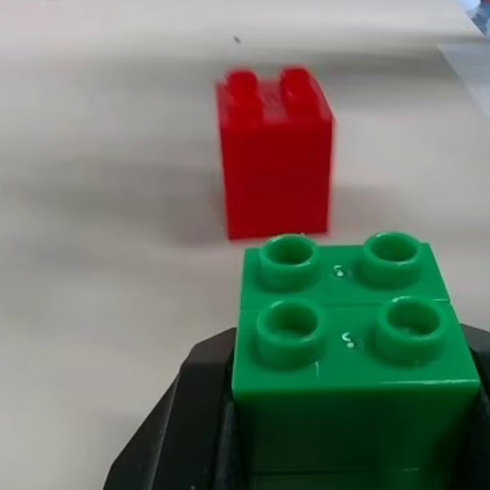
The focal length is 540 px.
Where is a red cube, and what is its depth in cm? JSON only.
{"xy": [275, 122], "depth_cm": 14.4}
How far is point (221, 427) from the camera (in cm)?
6.6
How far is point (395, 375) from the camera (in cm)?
7.0
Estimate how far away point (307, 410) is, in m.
0.07
